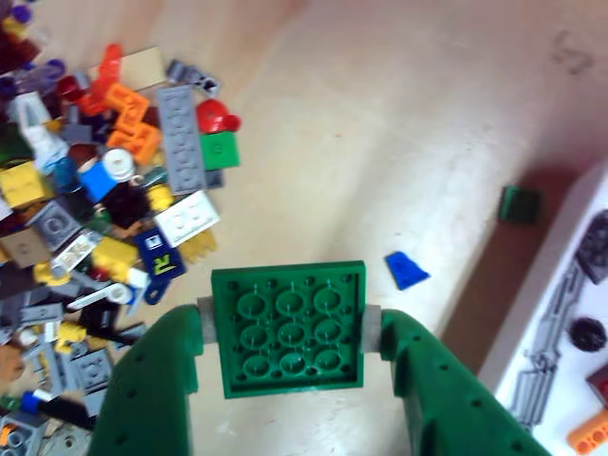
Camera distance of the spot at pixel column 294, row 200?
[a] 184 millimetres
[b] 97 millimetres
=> a
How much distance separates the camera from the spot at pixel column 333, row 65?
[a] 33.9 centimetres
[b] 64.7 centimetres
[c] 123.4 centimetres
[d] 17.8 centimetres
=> d
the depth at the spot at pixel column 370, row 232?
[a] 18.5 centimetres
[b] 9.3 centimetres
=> a
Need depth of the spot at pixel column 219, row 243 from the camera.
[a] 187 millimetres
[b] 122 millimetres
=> a
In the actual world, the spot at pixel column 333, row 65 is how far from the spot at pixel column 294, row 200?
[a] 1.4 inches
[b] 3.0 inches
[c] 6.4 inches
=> b
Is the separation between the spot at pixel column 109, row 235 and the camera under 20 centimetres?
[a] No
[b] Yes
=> b
